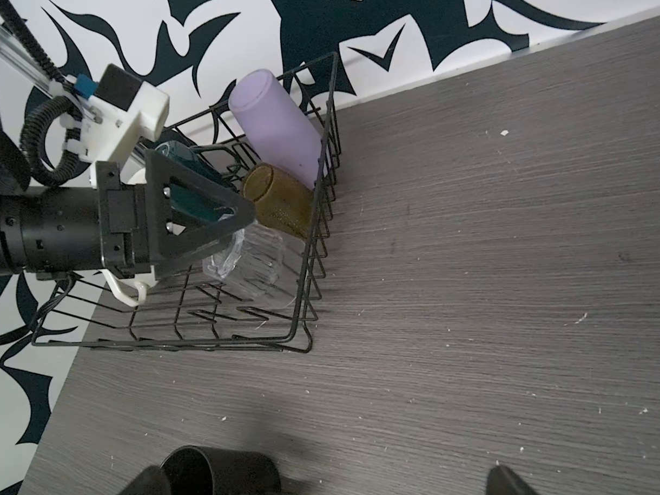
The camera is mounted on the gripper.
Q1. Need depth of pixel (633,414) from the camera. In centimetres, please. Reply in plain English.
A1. It's about 25.4 cm away.

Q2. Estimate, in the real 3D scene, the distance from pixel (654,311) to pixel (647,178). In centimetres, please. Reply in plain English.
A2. They're about 11.6 cm apart.

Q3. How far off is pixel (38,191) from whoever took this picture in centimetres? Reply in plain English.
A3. Estimated at 24.7 cm.

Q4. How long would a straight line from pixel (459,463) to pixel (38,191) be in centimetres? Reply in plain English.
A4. Close to 36.8 cm.

